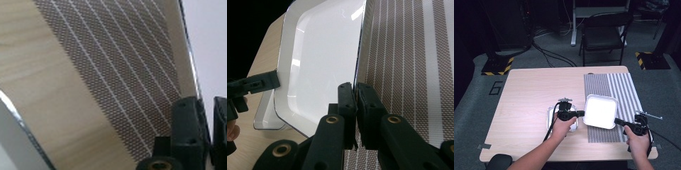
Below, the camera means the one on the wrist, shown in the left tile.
Guess how far the point at x=110, y=115 is from the lens. -> roughly 19 centimetres
If I'm looking through this camera, how far away is the point at x=58, y=150? -> roughly 16 centimetres
Guess how far the point at x=49, y=46 is from the lens. -> roughly 20 centimetres
What is the distance between the camera and the point at x=183, y=69? -> roughly 11 centimetres
Estimate the distance between the camera and the point at x=208, y=39. -> roughly 15 centimetres
Of the point at x=0, y=99 and the point at x=105, y=122, which is a longer way from the camera? -> the point at x=105, y=122
distance from the point at x=58, y=150 to the point at x=208, y=39? -> roughly 10 centimetres
